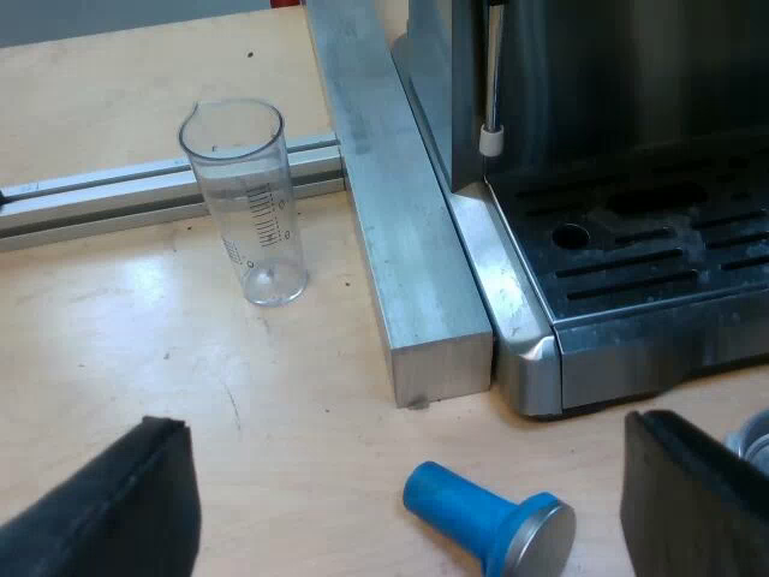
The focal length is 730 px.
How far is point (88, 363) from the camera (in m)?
0.418
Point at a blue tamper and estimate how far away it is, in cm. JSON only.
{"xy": [524, 540], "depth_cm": 28.2}
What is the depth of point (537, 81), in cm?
37.5
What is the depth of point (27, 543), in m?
0.078
